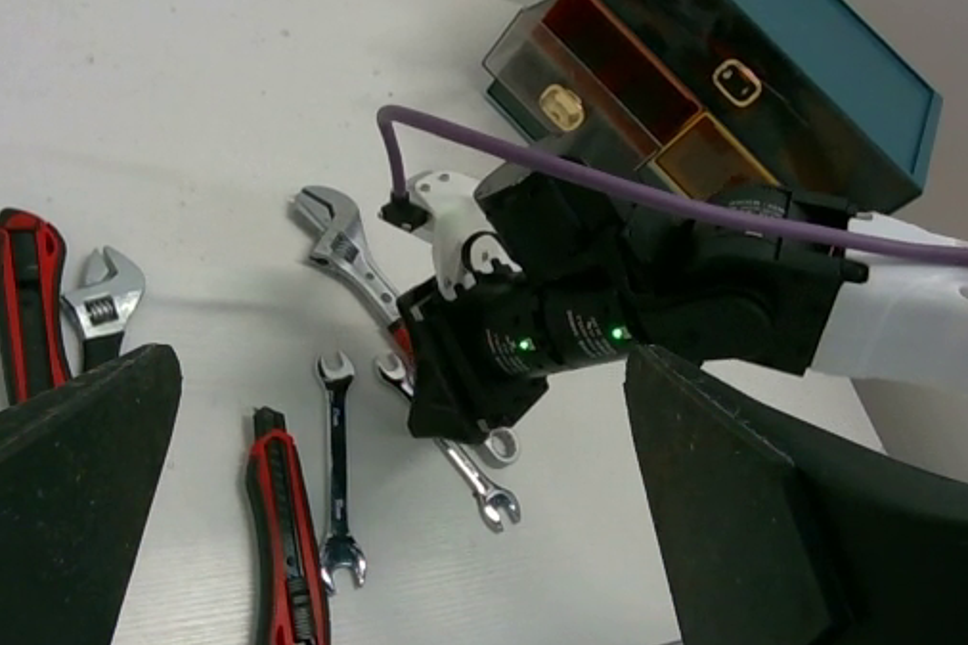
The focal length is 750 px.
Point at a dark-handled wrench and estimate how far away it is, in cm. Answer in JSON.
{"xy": [341, 554], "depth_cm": 44.1}
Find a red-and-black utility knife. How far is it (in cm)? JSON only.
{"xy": [27, 247], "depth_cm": 42.7}
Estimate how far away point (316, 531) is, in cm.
44.6
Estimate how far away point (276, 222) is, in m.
0.55
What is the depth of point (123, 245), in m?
0.48
